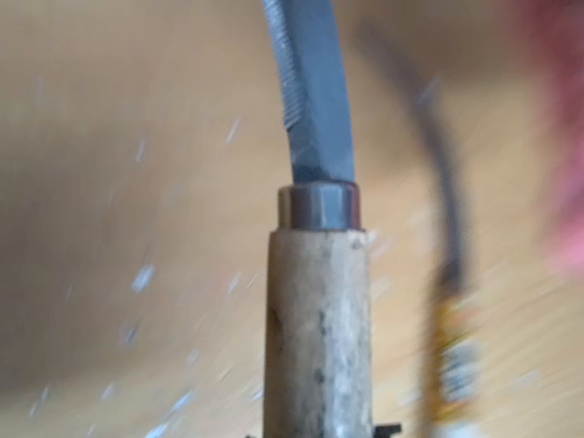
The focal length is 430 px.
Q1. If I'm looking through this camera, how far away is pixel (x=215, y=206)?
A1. 8.6 in

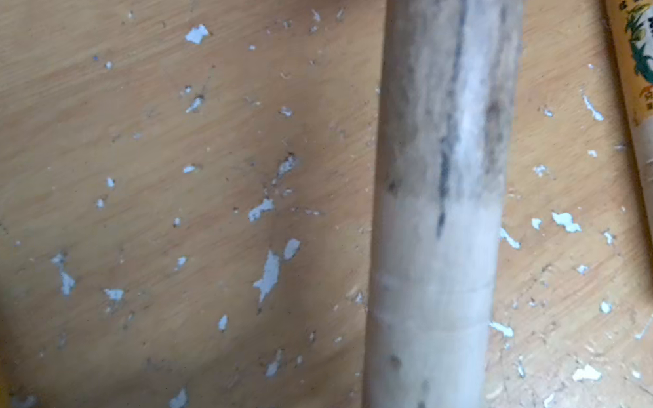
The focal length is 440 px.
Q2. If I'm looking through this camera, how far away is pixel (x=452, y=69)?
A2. 2.6 in

